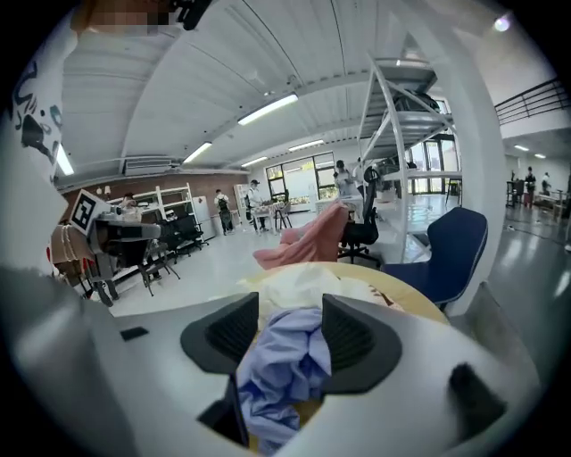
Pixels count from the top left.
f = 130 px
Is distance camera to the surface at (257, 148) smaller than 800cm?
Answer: yes
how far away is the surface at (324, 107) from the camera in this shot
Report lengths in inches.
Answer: about 98.0in
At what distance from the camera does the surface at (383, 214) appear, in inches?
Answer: about 51.4in
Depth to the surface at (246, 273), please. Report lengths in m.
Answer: about 1.830m
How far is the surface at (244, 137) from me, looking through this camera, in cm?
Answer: about 339.5cm
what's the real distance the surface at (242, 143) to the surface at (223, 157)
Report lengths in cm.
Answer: about 129.5cm
